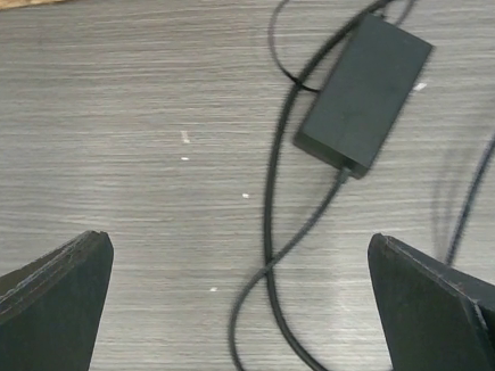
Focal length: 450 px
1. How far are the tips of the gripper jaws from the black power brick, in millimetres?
179
